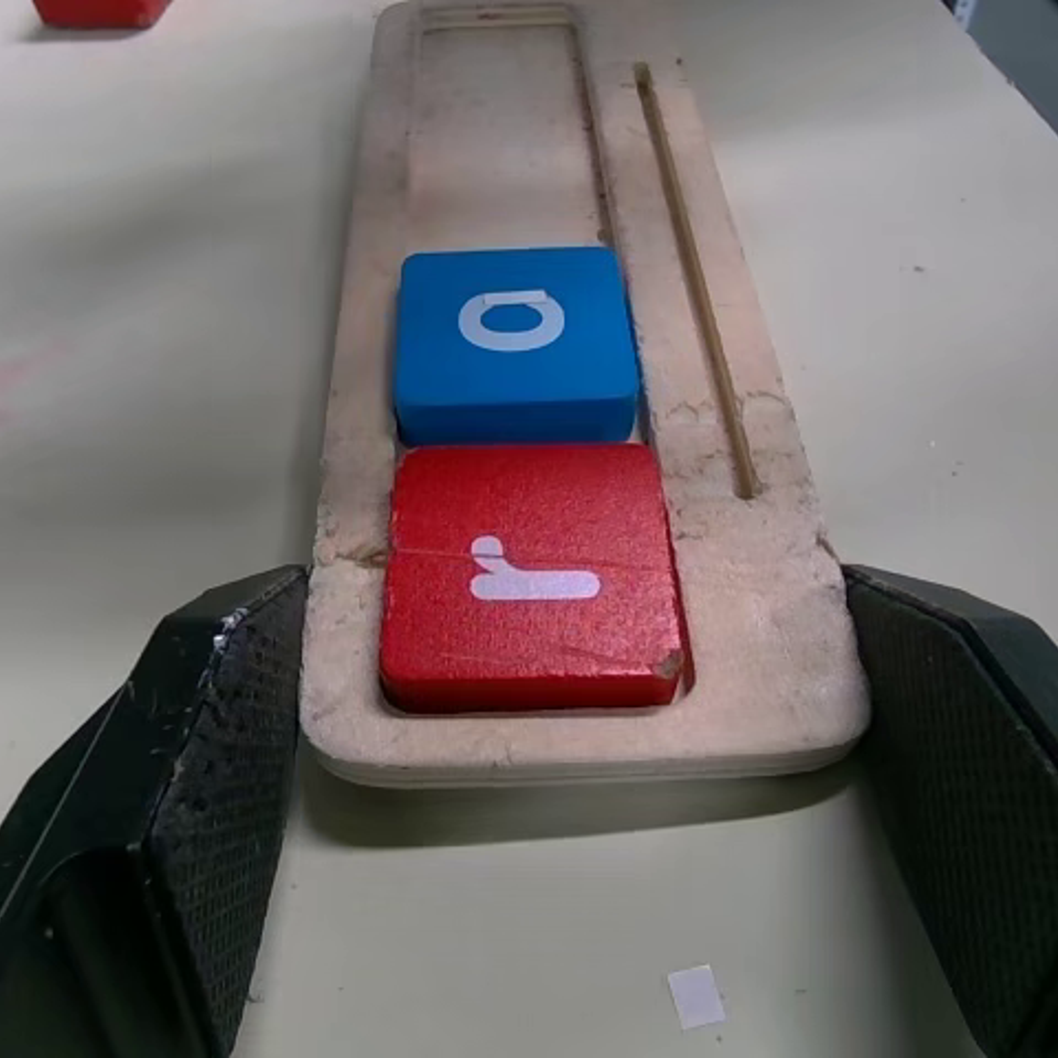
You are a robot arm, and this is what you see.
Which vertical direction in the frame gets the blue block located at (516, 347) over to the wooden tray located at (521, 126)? up
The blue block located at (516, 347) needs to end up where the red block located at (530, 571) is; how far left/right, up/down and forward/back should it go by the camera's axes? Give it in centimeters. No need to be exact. right 0, then down 3, then back 2
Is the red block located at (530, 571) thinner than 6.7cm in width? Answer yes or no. Yes
